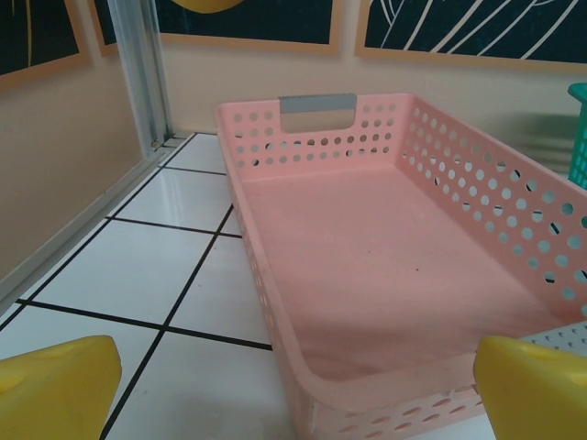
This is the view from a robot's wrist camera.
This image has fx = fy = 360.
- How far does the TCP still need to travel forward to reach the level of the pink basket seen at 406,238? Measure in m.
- About 0.200 m
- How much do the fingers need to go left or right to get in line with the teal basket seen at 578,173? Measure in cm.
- 27.4 cm right
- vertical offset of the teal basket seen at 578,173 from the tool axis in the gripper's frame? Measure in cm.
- 4.0 cm down
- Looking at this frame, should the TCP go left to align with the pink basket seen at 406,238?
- No
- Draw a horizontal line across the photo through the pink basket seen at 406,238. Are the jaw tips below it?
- Yes
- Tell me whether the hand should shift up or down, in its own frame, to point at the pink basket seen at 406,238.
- Down
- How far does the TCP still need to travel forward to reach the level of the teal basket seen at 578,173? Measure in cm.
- About 26.4 cm
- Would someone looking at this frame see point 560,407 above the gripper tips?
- No
